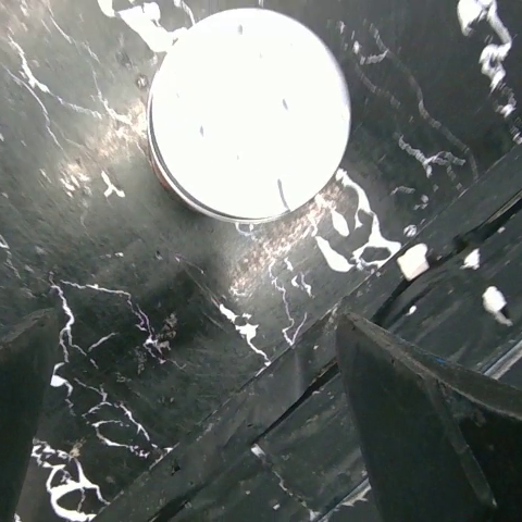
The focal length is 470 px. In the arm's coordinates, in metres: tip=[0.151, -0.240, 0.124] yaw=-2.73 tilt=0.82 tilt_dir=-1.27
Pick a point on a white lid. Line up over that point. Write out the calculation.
White lid: at (247, 91)
Going straight down, the gripper lands at: (174, 285)
Offset right in the image ≈ 0.025 m
Offset up in the image ≈ 0.084 m
Image right, in the arm's axes = (cos(yaw), sin(yaw)) = (cos(-2.73), sin(-2.73)) = (-0.916, -0.400)
Image up, in the arm's axes = (-sin(yaw), cos(yaw)) = (0.400, -0.916)
Move = offset right * image right + offset up * image up = 0.025 * (-0.916, -0.400) + 0.084 * (0.400, -0.916) = (0.011, -0.087) m
Goal = tip + move = (0.151, -0.240) + (0.011, -0.087) = (0.162, -0.327) m
Length of the move = sqrt(0.011^2 + (-0.087)^2) = 0.088 m
Lined up before moving (within 0.02 m)? 0.088 >= 0.02, so no
